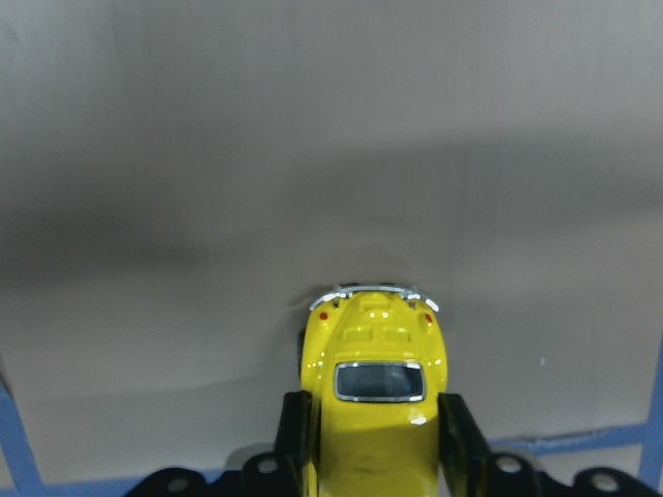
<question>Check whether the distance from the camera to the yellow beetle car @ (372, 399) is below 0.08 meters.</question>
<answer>no</answer>
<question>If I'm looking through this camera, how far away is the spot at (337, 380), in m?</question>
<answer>~0.137 meters</answer>
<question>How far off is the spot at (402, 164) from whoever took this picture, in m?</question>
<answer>~0.151 meters</answer>
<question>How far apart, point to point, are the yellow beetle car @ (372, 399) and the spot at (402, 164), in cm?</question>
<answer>~7.2 centimeters</answer>
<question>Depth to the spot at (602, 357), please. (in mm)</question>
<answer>~178 millimeters</answer>
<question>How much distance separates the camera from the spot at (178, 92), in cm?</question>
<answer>~14.1 centimeters</answer>
